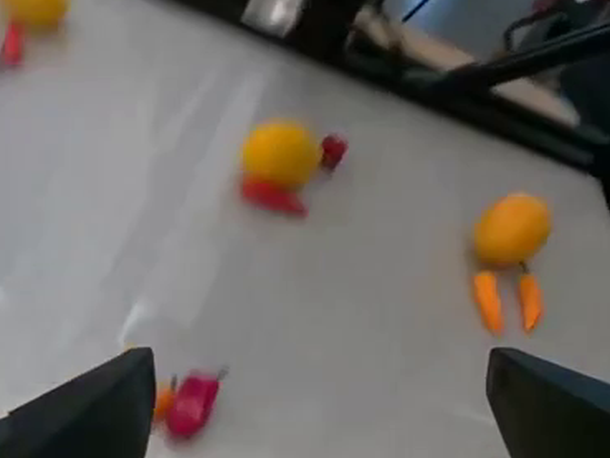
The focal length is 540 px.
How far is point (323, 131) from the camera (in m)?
0.507
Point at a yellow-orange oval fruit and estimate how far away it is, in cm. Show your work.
Pixel: (513, 227)
Edges: (475, 229), (549, 229)
Span in the image = 549 - 475 = 74 px
True span ~ 6.0 cm
Distance from the camera = focal length * true span / span in the image = 540 * 6.0 / 74 = 43.8 cm
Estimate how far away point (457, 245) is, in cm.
46.7
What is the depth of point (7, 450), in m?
0.067
